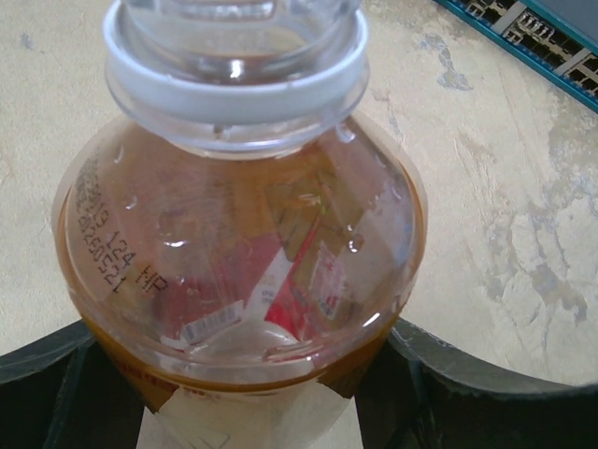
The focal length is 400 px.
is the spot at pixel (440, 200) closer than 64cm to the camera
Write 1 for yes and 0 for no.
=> 1
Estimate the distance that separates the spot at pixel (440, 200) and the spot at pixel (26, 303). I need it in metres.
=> 0.250m
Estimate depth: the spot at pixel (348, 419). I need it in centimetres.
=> 20.7cm
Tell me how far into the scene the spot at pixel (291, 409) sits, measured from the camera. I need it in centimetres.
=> 9.7cm
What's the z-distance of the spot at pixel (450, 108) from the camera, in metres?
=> 0.319m
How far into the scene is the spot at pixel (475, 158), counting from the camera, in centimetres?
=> 30.8cm
